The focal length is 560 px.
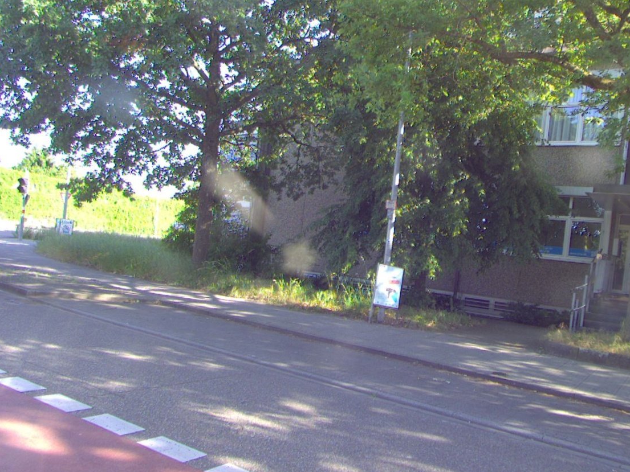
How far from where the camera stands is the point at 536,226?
14330 millimetres

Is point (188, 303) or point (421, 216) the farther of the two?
point (421, 216)

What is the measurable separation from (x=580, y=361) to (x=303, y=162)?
46.5ft

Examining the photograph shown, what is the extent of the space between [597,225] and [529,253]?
7.89 metres

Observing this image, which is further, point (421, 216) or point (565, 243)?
point (565, 243)

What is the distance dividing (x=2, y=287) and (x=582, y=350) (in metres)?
11.6

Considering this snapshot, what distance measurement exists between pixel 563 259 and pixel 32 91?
16.0m

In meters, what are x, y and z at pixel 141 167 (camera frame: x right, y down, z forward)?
(-6.06, -2.31, 20.62)

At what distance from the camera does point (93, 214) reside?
74005 millimetres

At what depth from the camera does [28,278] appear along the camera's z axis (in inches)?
530

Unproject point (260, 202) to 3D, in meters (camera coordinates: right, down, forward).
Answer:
(-2.46, -1.45, 26.32)

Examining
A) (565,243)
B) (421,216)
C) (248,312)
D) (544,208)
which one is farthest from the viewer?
(565,243)

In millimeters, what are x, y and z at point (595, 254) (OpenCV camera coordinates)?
(9236, 587, 17762)

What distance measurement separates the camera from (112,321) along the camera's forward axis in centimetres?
995

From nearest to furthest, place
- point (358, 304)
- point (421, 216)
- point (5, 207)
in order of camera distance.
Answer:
point (358, 304), point (421, 216), point (5, 207)

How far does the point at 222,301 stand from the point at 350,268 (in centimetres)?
319

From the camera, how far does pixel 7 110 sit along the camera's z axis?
50.3 ft

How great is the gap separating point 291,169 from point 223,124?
3317 millimetres

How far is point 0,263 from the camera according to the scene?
16563mm

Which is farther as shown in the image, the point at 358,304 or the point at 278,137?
the point at 278,137

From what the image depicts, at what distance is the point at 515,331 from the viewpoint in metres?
14.0

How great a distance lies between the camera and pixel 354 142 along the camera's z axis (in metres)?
12.8

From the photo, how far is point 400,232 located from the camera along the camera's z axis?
543 inches
